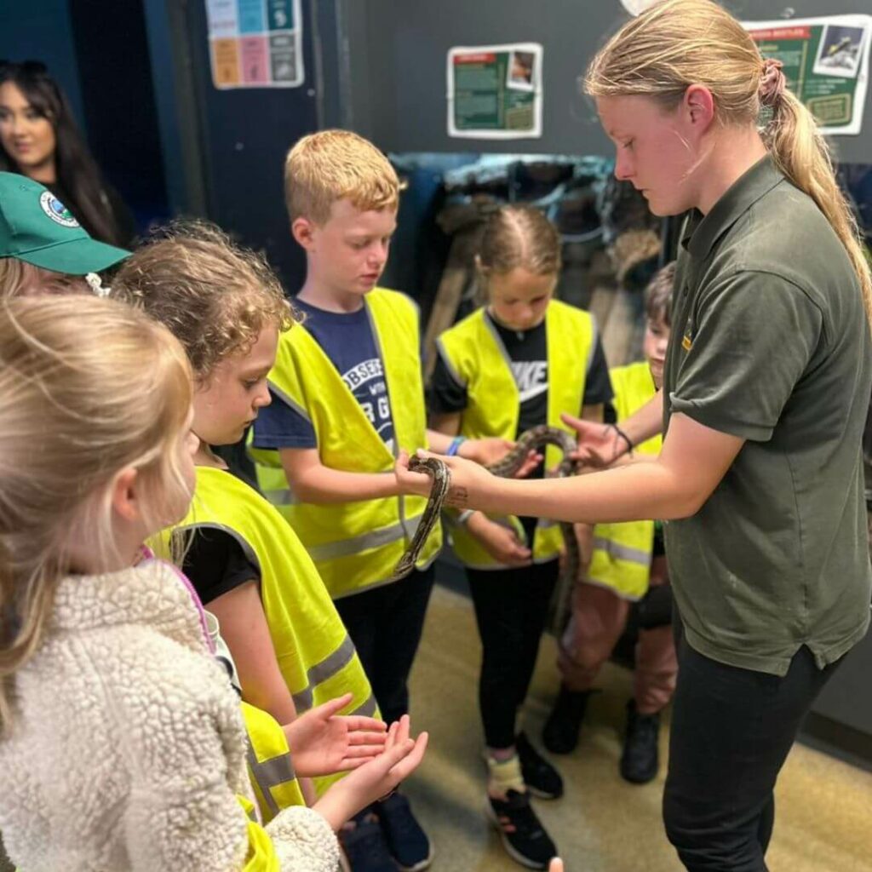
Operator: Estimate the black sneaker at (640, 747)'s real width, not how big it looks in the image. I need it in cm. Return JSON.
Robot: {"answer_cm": 7.7}
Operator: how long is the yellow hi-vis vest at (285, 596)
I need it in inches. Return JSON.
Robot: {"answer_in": 20.7}
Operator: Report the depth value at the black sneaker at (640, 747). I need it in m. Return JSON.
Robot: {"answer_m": 2.898}
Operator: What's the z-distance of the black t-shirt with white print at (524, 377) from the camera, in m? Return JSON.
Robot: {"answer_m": 2.682}
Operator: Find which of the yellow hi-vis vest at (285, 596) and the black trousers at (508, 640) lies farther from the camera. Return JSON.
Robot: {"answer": "black trousers"}
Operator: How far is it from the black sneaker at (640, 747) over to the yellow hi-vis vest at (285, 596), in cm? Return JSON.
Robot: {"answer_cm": 121.6}
